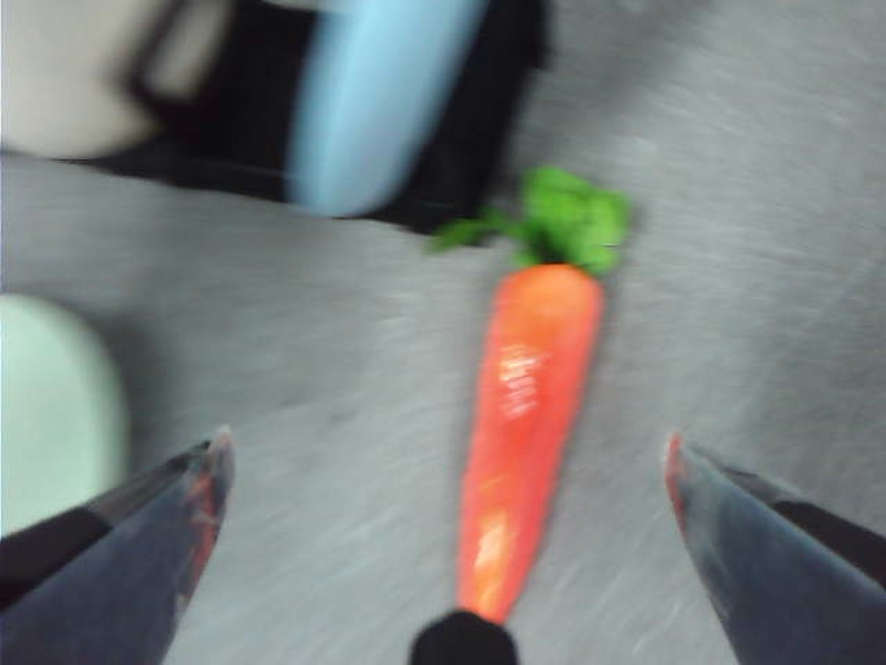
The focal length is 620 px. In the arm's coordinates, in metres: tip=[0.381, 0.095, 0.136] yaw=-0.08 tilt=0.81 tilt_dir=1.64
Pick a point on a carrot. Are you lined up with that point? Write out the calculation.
Carrot: at (548, 304)
Where the gripper would land, going straight down: (493, 517)
Gap right in the picture: about 0.024 m
Gap up in the picture: about 0.075 m
Picture right, in the arm's axes = (cos(yaw), sin(yaw)) = (cos(-0.08), sin(-0.08)) = (0.997, -0.080)
Picture up, in the arm's axes = (-sin(yaw), cos(yaw)) = (0.080, 0.997)
Move = gap right * picture right + gap up * picture up = 0.024 * (0.997, -0.080) + 0.075 * (0.080, 0.997) = (0.030, 0.073) m
New position = tip + move = (0.381, 0.095) + (0.030, 0.073) = (0.411, 0.168) m
Length of the move = sqrt(0.030^2 + 0.073^2) = 0.079 m
Lined up (within 0.02 m)? 0.079 >= 0.02, so no
